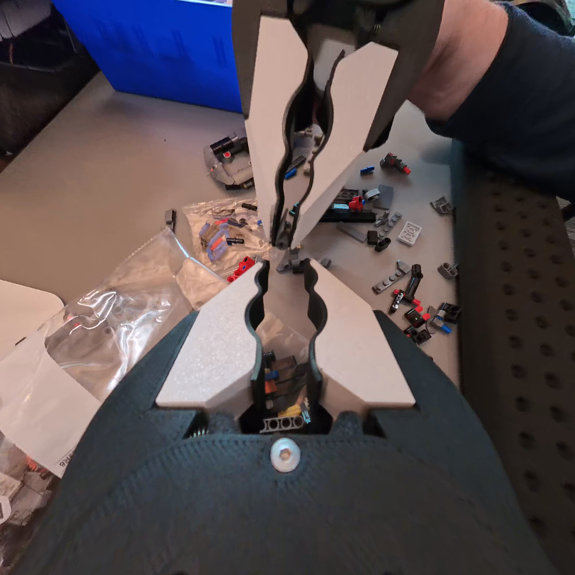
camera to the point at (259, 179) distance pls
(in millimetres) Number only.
135

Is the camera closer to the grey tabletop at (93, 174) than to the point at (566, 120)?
no

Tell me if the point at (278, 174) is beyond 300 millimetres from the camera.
no

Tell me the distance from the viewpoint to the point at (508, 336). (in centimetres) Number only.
18.1

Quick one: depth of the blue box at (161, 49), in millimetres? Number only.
271

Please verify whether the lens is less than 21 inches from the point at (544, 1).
yes

